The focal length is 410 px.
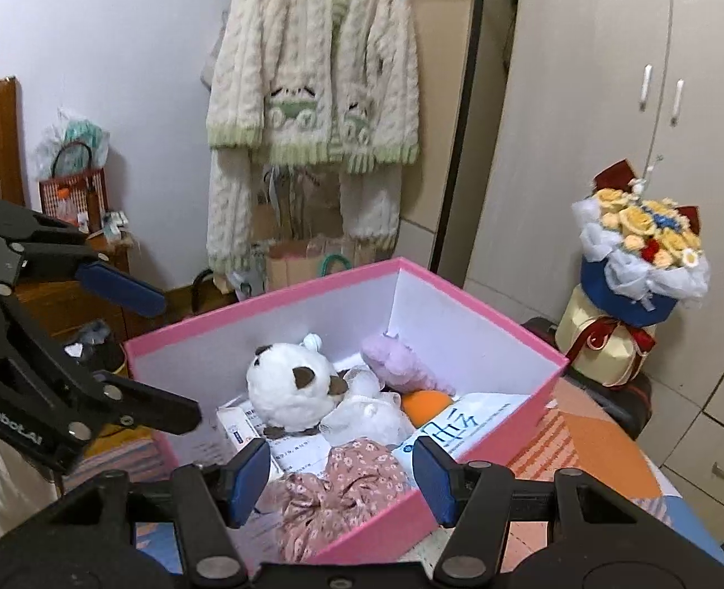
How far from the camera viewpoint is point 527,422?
30.2 cm

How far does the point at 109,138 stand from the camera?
109.7 cm

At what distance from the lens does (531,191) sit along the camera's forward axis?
88.2 centimetres

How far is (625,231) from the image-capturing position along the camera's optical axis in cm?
55.6

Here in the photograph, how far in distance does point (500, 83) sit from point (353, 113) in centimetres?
46.6

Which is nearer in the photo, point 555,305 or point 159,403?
point 159,403

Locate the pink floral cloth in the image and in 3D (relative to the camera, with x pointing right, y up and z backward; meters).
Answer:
(334,484), at (-0.018, -0.132, -0.268)

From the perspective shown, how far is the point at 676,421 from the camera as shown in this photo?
0.746m

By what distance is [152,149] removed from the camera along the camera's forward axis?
4.191ft

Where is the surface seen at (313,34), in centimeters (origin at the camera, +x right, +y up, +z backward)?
(-10.1, 60.7, -82.4)

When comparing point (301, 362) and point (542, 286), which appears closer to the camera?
point (301, 362)

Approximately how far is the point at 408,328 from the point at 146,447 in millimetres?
290

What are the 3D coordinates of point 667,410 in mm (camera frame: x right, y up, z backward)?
(729, -240, -762)

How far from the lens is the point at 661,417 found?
2.541 ft

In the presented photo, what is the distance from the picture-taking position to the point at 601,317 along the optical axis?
657mm

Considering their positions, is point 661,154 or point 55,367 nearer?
point 55,367

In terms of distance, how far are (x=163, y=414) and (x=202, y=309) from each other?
164.1cm

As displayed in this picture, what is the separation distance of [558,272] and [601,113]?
38.3cm
